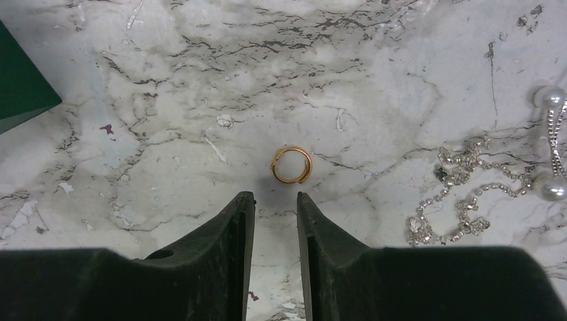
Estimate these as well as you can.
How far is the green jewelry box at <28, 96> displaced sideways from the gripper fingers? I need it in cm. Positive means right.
-11.0
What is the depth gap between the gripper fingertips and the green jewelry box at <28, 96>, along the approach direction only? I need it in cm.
2.4
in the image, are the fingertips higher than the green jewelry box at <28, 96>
no
